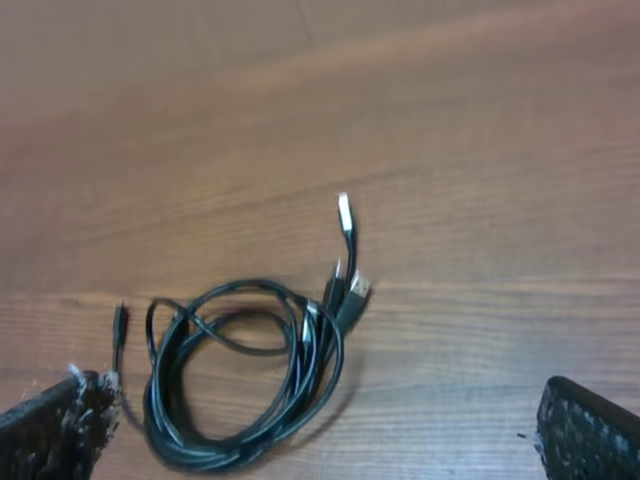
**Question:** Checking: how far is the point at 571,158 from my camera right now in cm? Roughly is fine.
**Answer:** about 34 centimetres

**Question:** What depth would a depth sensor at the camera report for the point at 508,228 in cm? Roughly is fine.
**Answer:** about 32 centimetres

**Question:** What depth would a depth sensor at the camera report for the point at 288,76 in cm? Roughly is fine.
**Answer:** about 55 centimetres

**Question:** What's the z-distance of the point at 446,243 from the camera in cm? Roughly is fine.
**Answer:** about 32 centimetres

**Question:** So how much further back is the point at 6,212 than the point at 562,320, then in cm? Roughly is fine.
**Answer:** about 28 centimetres

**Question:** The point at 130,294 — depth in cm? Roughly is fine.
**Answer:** about 39 centimetres

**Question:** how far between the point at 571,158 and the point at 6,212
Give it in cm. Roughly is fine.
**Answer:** about 63 centimetres

